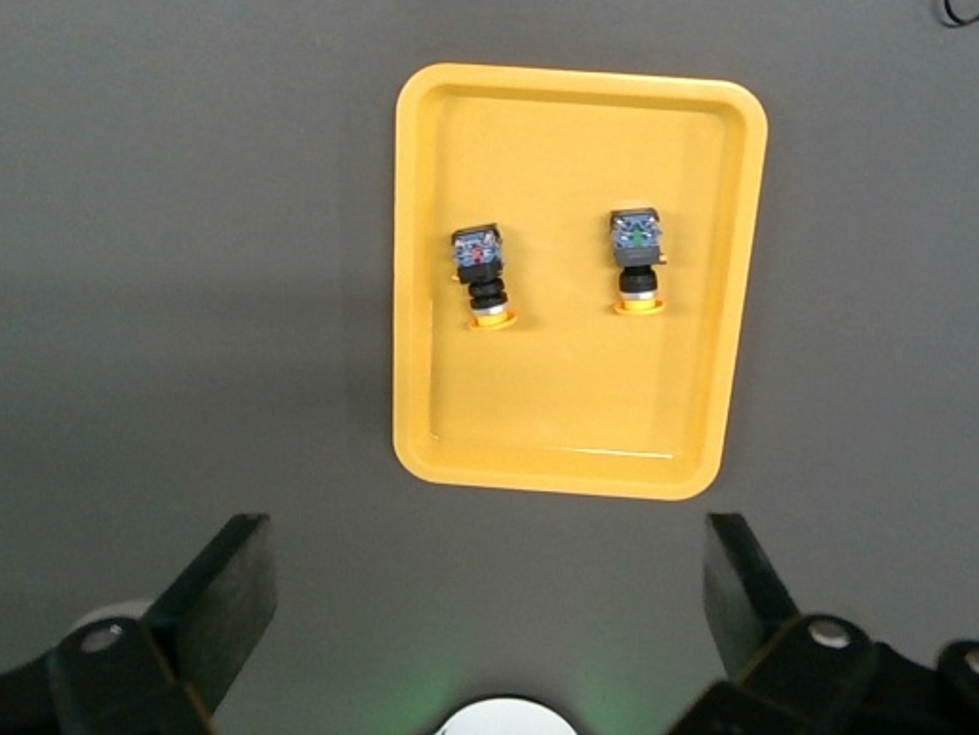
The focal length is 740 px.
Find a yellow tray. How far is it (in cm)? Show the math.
Pixel: (576, 412)
Edges: (557, 491), (585, 73)
Apparent span = sqrt((585 - 557)^2 + (491 - 73)^2) = 419 px
Physical span: about 33.2 cm
Depth = focal length * physical span / apparent span = 740 * 33.2 / 419 = 58.6 cm
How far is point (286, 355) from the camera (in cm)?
61.5
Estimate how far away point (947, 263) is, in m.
0.565
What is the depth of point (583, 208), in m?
0.567
